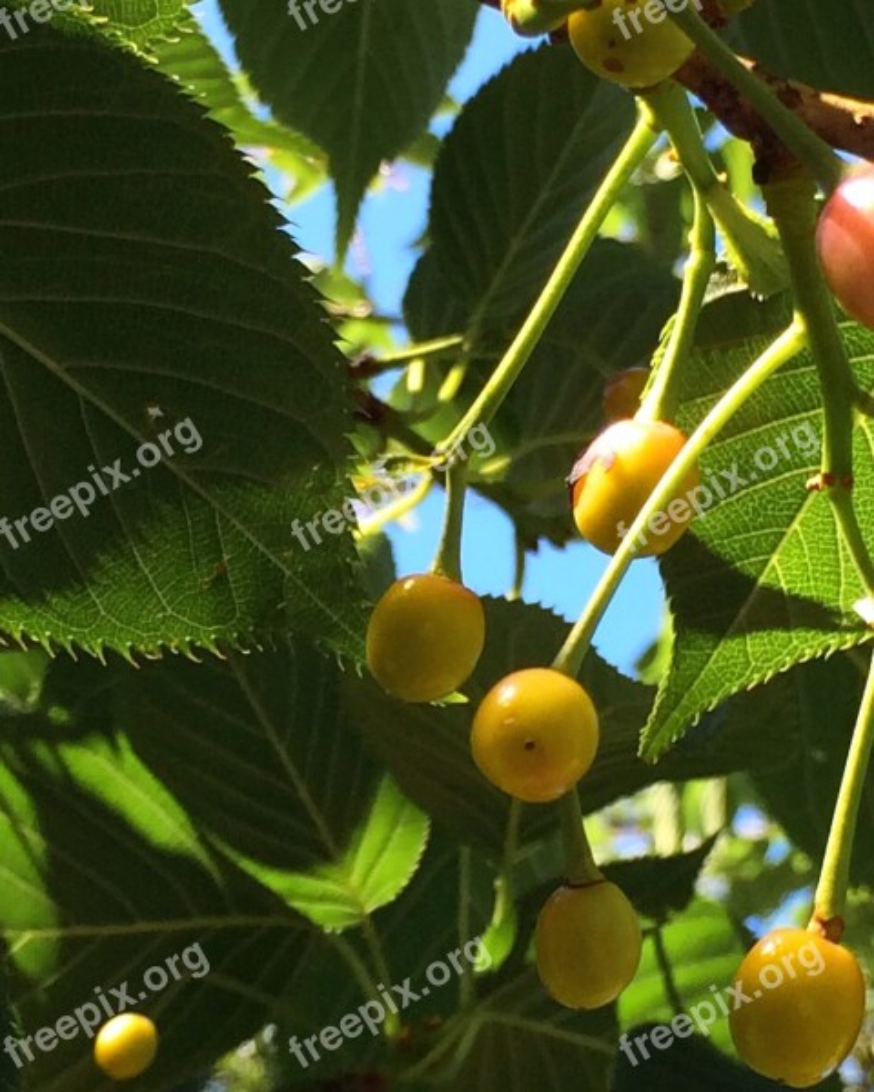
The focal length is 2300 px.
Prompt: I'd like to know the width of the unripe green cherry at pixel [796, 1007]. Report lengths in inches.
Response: 0.4

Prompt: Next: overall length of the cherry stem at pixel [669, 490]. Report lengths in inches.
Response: 1.3

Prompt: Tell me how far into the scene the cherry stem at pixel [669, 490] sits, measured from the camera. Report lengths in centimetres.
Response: 17.7

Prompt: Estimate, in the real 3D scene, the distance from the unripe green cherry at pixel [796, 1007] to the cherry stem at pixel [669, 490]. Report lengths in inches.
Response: 1.6

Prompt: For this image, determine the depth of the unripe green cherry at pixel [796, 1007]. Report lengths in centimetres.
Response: 17.6

